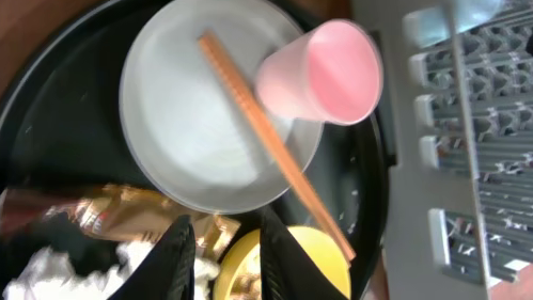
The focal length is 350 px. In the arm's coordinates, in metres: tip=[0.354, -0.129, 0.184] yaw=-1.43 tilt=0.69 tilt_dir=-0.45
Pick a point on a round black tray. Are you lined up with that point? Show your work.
Round black tray: at (55, 144)
Where the gripper would land if it went straight down: (124, 174)
Gap right in the picture ~ -0.050 m
Gap up in the picture ~ 0.023 m
Picture right, in the arm's axes = (cos(yaw), sin(yaw)) = (cos(-1.43), sin(-1.43)) = (0.140, -0.990)
Picture up, in the arm's axes = (-sin(yaw), cos(yaw)) = (0.990, 0.140)
Move = gap right * picture right + gap up * picture up = -0.050 * (0.140, -0.990) + 0.023 * (0.990, 0.140) = (0.016, 0.053) m
New position = tip + move = (0.354, -0.129) + (0.016, 0.053) = (0.370, -0.076) m
Distance to move = sqrt(0.016**2 + 0.053**2) = 0.055 m
Lined up (within 0.02 m)? 0.055 >= 0.02, so no
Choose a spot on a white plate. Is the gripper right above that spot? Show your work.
White plate: at (202, 157)
Where the gripper would land if it went straight down: (124, 174)
Gap right in the picture ~ 0.063 m
Gap up in the picture ~ 0.013 m
Picture right, in the arm's axes = (cos(yaw), sin(yaw)) = (cos(-1.43), sin(-1.43)) = (0.140, -0.990)
Picture up, in the arm's axes = (-sin(yaw), cos(yaw)) = (0.990, 0.140)
Move = gap right * picture right + gap up * picture up = 0.063 * (0.140, -0.990) + 0.013 * (0.990, 0.140) = (0.022, -0.061) m
New position = tip + move = (0.354, -0.129) + (0.022, -0.061) = (0.376, -0.190) m
Distance to move = sqrt(0.022**2 + (-0.061)**2) = 0.065 m
Lined up (within 0.02 m)? 0.065 >= 0.02, so no
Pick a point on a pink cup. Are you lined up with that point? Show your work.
Pink cup: at (309, 95)
Where the gripper would land if it went straight down: (124, 174)
Gap right in the picture ~ 0.110 m
Gap up in the picture ~ 0.059 m
Picture right, in the arm's axes = (cos(yaw), sin(yaw)) = (cos(-1.43), sin(-1.43)) = (0.140, -0.990)
Picture up, in the arm's axes = (-sin(yaw), cos(yaw)) = (0.990, 0.140)
Move = gap right * picture right + gap up * picture up = 0.110 * (0.140, -0.990) + 0.059 * (0.990, 0.140) = (0.074, -0.101) m
New position = tip + move = (0.354, -0.129) + (0.074, -0.101) = (0.428, -0.230) m
Distance to move = sqrt(0.074**2 + (-0.101)**2) = 0.125 m
Lined up (within 0.02 m)? 0.125 >= 0.02, so no
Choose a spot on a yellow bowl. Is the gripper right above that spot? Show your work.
Yellow bowl: at (316, 241)
Where the gripper would land if it went straight down: (124, 174)
Gap right in the picture ~ 0.154 m
Gap up in the picture ~ -0.057 m
Picture right, in the arm's axes = (cos(yaw), sin(yaw)) = (cos(-1.43), sin(-1.43)) = (0.140, -0.990)
Picture up, in the arm's axes = (-sin(yaw), cos(yaw)) = (0.990, 0.140)
Move = gap right * picture right + gap up * picture up = 0.154 * (0.140, -0.990) + (-0.057) * (0.990, 0.140) = (-0.035, -0.160) m
New position = tip + move = (0.354, -0.129) + (-0.035, -0.160) = (0.319, -0.289) m
Distance to move = sqrt((-0.035)**2 + (-0.160)**2) = 0.164 m
Lined up (within 0.02 m)? 0.164 >= 0.02, so no
